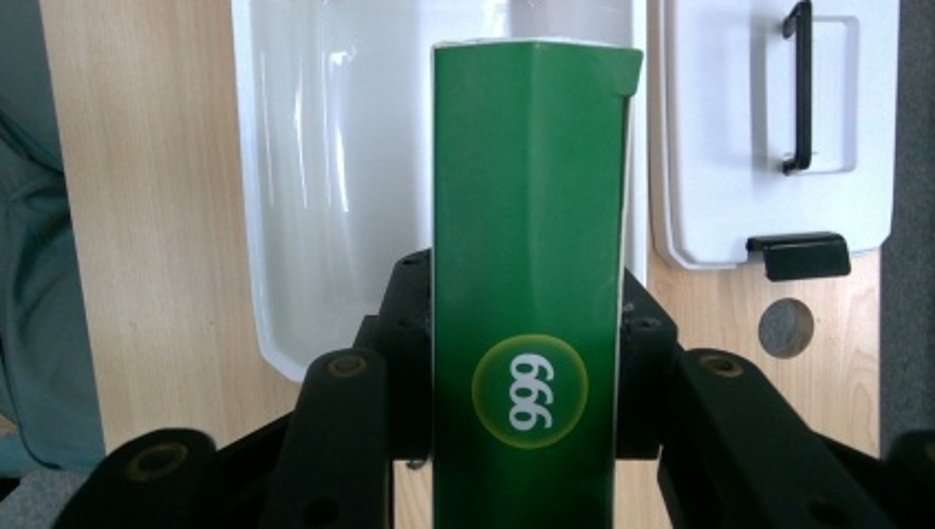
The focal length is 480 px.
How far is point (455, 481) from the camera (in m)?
0.079
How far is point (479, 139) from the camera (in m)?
0.070
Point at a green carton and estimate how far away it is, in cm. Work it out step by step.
Pixel: (530, 93)
Edges: (435, 283), (618, 285)
Size in pixels = sqrt((618 - 435)**2 + (285 - 283)**2) = 183 px
Actual size ~ 2.8 cm
Depth = focal length * actual size / size in pixels = 480 * 2.8 / 183 = 7.3 cm
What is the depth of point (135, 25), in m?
0.307
